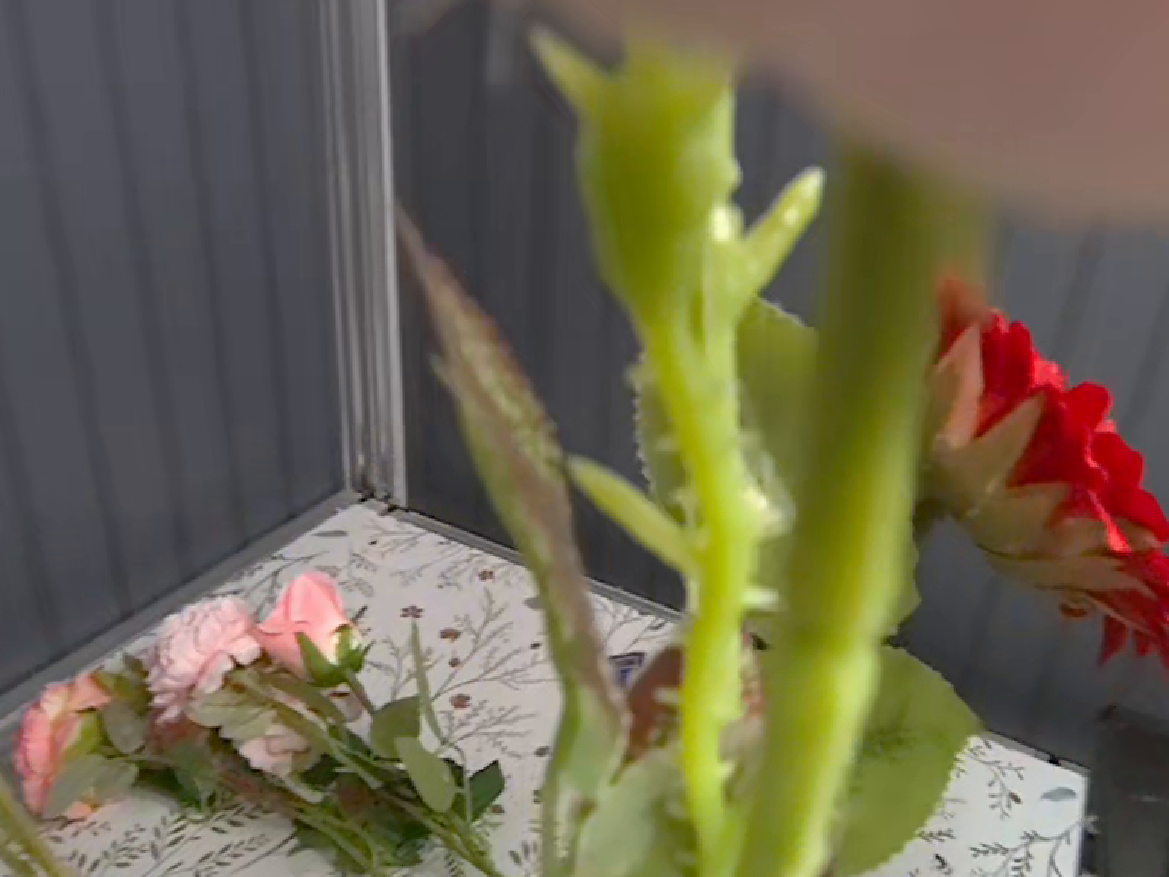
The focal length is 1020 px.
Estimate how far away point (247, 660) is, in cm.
57.7
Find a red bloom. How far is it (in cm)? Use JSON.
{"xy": [1037, 472], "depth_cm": 19.8}
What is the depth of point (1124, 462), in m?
0.197
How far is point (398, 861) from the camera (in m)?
0.593
